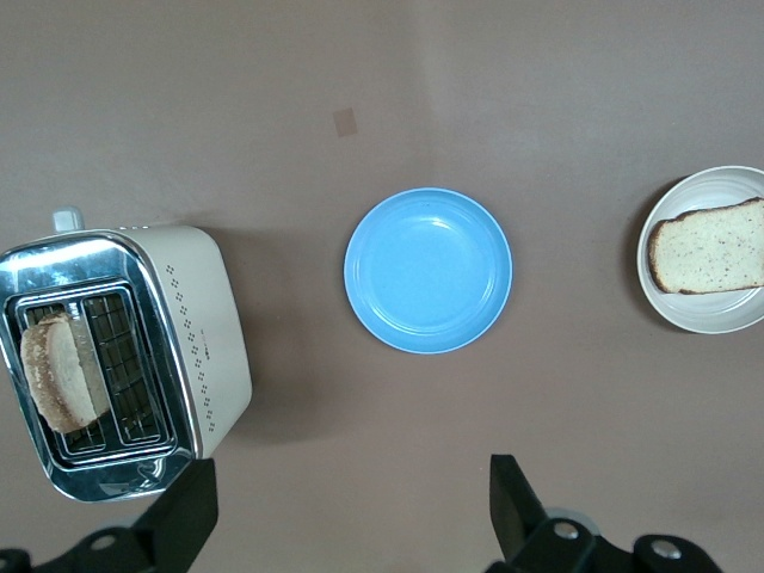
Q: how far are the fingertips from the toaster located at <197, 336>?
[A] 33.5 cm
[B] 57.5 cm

[A]

